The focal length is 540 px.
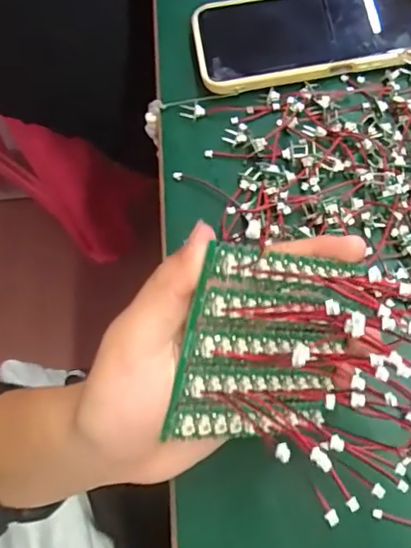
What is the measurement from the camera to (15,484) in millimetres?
289

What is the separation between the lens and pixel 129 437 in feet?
0.77

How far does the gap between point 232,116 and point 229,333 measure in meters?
0.20

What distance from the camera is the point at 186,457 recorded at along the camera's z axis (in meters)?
0.26

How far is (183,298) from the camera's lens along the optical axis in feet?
0.73

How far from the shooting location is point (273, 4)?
0.41 metres

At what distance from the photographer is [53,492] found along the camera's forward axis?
0.969 feet

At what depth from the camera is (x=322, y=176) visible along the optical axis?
0.35 metres

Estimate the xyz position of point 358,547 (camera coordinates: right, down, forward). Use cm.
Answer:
(8.0, 13.7, 26.9)

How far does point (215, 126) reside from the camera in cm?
38.0

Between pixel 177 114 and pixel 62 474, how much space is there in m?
0.24

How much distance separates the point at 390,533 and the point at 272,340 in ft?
0.40

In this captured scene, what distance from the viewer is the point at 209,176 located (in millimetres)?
369

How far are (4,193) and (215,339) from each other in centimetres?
114.9

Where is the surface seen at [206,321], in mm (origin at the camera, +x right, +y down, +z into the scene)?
(3, 19, 226)

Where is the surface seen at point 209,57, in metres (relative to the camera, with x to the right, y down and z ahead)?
(0.007, -0.157, 0.394)

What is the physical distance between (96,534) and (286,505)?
0.20 metres
